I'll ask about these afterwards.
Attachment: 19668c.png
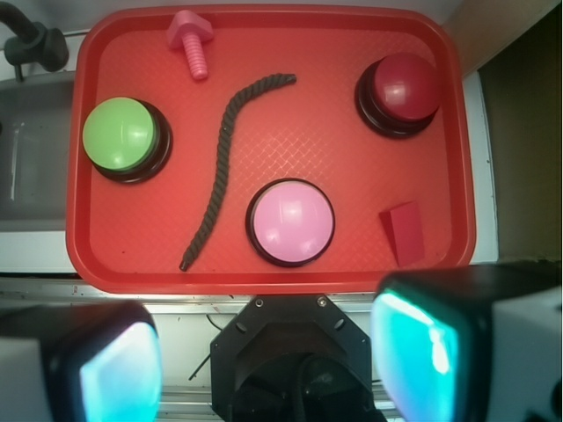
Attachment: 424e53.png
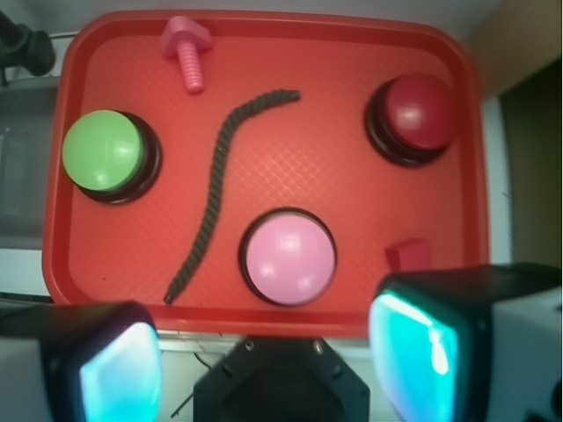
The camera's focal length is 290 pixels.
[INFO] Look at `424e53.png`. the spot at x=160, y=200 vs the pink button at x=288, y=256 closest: The pink button at x=288, y=256
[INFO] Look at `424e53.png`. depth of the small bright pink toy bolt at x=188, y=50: 25.8 cm
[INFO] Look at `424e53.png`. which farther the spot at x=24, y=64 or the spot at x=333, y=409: The spot at x=24, y=64
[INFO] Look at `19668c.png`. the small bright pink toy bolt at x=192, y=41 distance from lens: 28.3 cm
